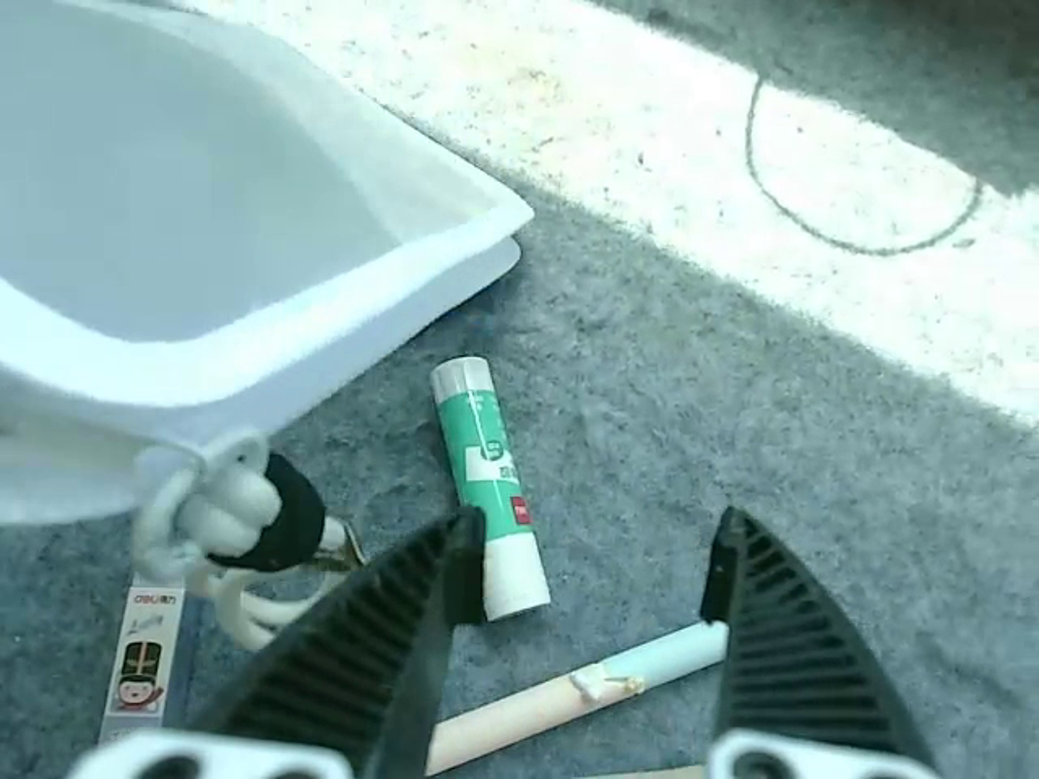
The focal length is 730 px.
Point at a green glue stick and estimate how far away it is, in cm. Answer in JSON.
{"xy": [482, 487], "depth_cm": 22.4}
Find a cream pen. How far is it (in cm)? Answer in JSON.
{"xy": [569, 698], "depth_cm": 21.2}
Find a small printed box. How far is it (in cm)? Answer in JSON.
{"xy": [143, 658], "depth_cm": 20.6}
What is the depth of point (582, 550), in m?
0.236
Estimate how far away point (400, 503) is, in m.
0.239
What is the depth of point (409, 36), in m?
0.305
